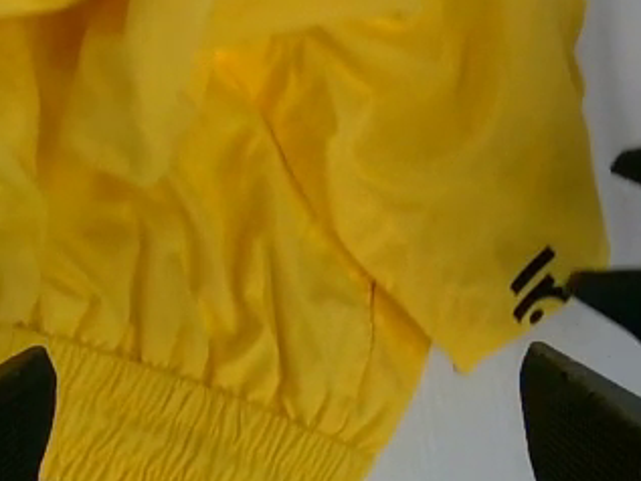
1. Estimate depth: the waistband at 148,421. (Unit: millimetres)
about 272mm
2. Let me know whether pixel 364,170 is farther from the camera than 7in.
yes
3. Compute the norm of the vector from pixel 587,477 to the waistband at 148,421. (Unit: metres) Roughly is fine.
about 0.19m
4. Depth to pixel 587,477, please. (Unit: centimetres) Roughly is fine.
about 11cm
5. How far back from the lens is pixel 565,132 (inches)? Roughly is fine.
about 13in
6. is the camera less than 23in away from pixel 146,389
yes
